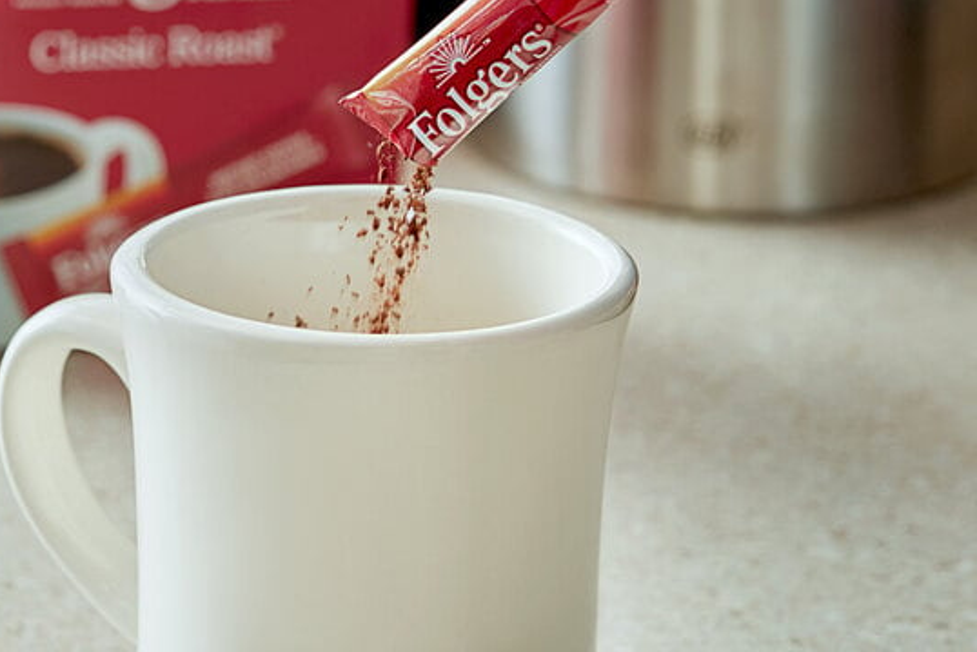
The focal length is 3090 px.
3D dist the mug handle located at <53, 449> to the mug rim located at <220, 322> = 7.0 centimeters
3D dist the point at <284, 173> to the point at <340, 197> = 20.0 centimeters
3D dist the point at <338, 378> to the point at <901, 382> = 25.9 centimeters
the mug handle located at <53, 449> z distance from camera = 52.9 centimeters
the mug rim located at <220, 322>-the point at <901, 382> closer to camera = the mug rim located at <220, 322>
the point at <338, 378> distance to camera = 46.7 centimeters
